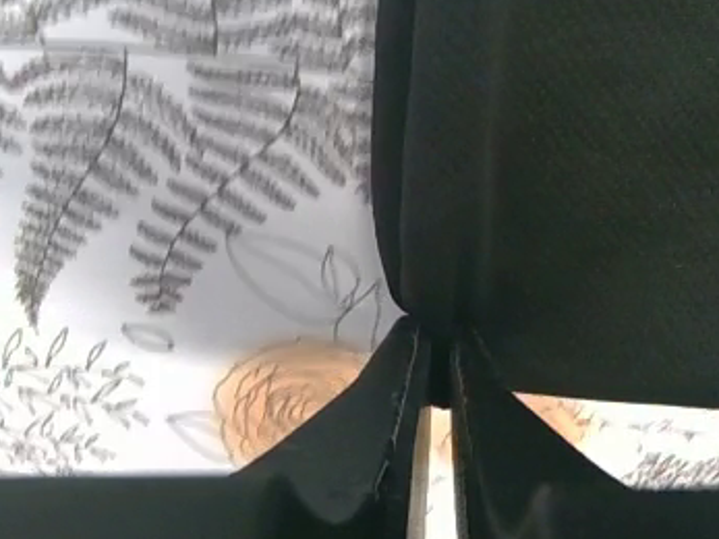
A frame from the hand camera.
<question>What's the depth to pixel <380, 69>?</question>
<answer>Pixel <380, 69> sits about 121 millimetres away.</answer>
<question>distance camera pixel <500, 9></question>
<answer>Approximately 116 millimetres.</answer>
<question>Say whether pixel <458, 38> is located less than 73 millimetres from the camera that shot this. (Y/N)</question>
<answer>N</answer>
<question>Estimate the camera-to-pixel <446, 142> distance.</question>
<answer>Roughly 127 millimetres from the viewpoint.</answer>
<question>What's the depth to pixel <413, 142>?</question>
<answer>Estimated at 126 millimetres.</answer>
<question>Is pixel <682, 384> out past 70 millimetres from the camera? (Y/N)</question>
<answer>Y</answer>
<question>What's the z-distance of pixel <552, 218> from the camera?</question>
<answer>134 millimetres from the camera.</answer>
